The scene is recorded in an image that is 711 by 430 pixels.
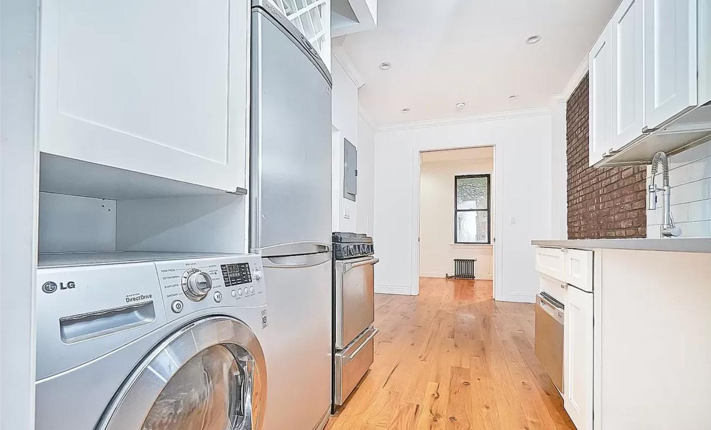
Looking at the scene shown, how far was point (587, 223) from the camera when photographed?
372 cm

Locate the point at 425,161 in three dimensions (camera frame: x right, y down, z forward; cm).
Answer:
(154, -118, 805)

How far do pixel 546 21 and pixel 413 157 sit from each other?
2772 millimetres

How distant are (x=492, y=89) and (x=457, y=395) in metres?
3.50

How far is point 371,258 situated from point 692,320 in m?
1.57

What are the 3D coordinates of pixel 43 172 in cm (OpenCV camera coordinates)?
(-64, -9, 76)

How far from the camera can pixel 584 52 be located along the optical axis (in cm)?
341

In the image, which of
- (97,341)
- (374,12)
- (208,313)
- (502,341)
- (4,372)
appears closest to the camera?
(4,372)

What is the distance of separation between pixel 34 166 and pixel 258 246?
0.71 meters

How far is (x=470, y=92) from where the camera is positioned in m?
4.40

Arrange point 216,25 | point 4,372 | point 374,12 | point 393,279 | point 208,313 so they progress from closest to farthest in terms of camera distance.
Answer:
point 4,372 → point 208,313 → point 216,25 → point 374,12 → point 393,279

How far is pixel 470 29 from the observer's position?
121 inches

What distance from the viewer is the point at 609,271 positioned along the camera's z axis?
138 cm

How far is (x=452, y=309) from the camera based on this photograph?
4438mm

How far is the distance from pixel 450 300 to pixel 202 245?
173 inches

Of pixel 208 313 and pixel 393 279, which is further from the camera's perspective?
pixel 393 279

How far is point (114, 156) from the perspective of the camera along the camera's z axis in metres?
0.72

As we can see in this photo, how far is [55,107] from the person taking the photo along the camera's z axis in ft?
1.96

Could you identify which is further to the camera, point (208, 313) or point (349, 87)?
point (349, 87)

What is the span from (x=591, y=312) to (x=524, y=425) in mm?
683

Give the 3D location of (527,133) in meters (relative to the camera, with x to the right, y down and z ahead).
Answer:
(2.34, -1.10, 4.99)

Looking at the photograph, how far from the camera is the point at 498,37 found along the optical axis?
319 centimetres

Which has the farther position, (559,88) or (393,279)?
(393,279)
